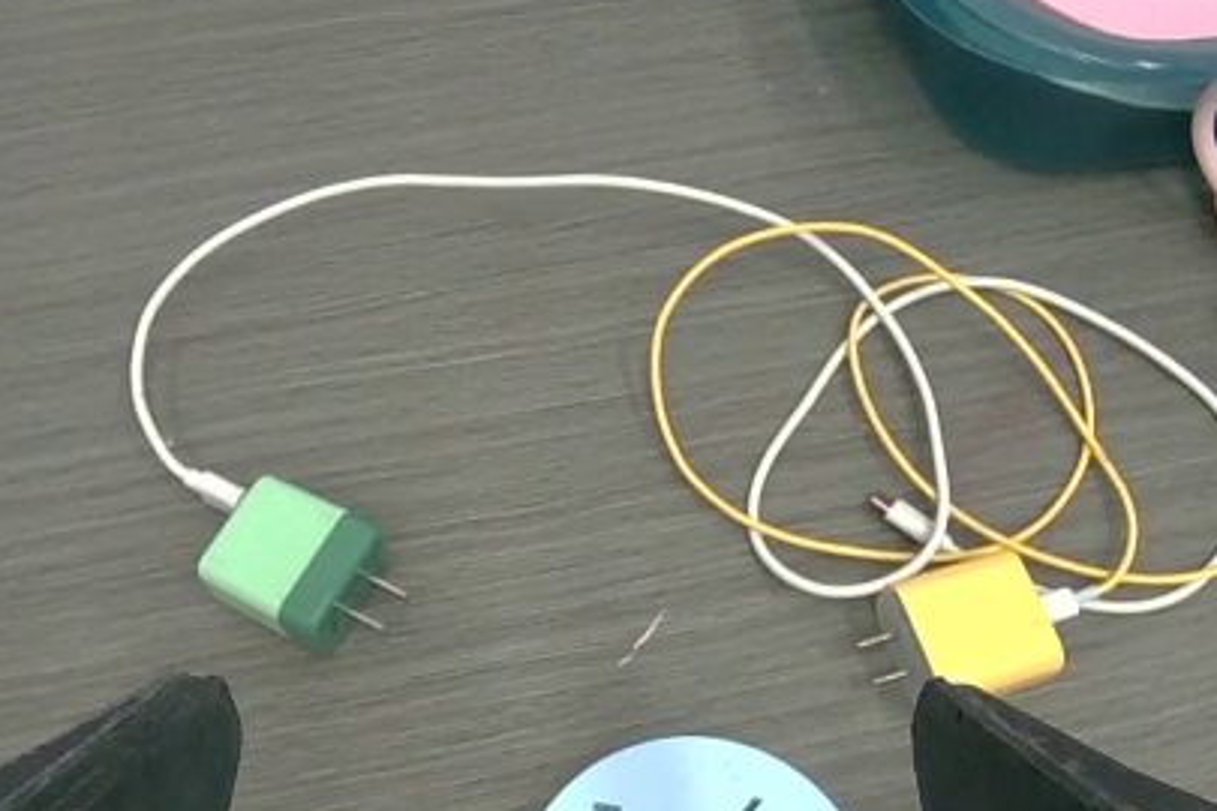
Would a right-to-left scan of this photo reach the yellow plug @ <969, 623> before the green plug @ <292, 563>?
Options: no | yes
yes

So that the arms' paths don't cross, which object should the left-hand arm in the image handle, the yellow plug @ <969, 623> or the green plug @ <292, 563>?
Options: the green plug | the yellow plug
the green plug

